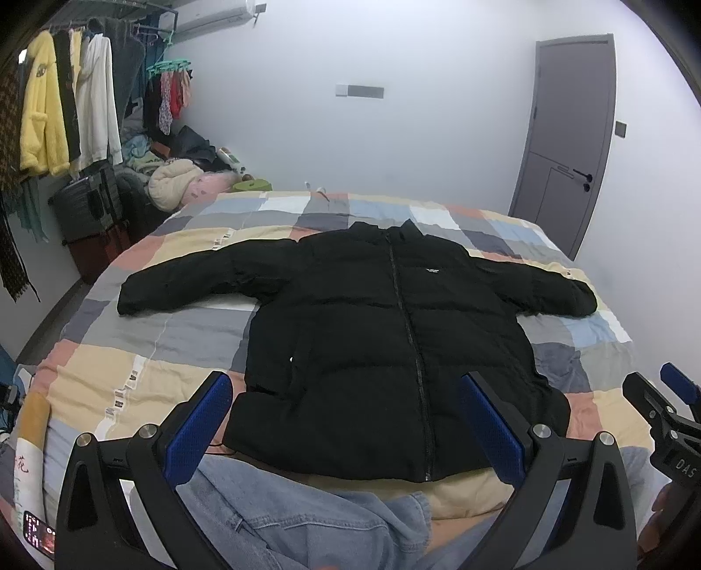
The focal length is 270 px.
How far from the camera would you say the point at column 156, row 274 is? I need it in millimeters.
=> about 544 mm
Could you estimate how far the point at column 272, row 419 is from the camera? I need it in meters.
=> about 0.327 m
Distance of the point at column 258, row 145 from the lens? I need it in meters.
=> about 1.786 m
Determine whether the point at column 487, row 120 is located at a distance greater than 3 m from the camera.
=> nope
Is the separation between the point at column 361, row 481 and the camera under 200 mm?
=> nope
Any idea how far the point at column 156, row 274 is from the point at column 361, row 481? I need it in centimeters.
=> about 61.8 cm
